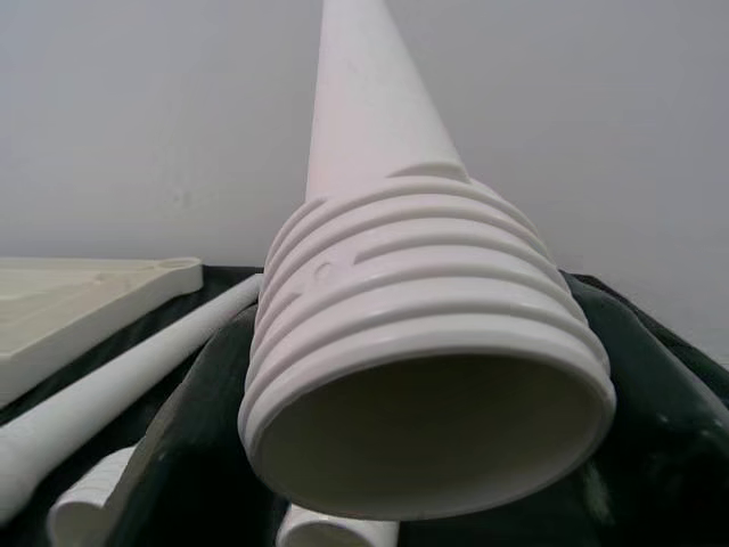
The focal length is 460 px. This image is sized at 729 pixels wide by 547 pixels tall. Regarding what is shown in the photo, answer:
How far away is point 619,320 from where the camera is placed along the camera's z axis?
6.8 centimetres

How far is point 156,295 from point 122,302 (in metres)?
0.051

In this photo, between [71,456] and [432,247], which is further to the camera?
[71,456]

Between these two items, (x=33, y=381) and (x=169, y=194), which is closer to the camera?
(x=33, y=381)

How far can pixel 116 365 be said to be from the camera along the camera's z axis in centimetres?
33.6

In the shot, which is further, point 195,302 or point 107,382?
point 195,302

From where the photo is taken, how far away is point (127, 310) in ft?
1.565

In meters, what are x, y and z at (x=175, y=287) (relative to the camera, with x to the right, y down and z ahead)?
(-0.226, 0.023, 0.545)

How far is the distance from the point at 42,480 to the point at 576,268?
543 millimetres

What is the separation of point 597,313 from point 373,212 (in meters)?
0.037

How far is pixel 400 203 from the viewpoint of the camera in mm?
61

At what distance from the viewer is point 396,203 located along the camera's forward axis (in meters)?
0.062

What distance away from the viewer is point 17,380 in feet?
1.142

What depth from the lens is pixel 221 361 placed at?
0.066 meters

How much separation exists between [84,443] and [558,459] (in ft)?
1.015

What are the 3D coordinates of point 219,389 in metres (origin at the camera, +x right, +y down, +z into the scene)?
(-0.020, 0.016, 0.062)

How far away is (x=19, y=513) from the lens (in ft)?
0.748

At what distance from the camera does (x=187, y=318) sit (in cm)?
43.8

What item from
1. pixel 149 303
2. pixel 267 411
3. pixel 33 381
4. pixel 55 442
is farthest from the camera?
pixel 149 303

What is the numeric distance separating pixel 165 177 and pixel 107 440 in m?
0.401

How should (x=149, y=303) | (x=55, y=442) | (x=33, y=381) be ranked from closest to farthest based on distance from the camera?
(x=55, y=442)
(x=33, y=381)
(x=149, y=303)

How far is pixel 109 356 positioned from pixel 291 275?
0.417 m

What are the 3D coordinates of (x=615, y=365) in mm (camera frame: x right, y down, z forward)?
(34, 13, 63)
